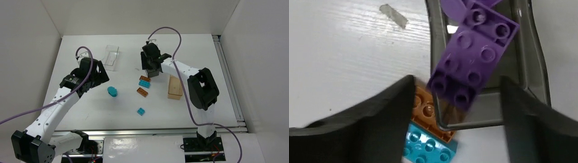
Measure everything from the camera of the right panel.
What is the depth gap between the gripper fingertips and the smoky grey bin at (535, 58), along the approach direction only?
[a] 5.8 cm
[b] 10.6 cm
[a] 5.8 cm
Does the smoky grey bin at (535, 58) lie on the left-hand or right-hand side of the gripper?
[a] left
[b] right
[b] right
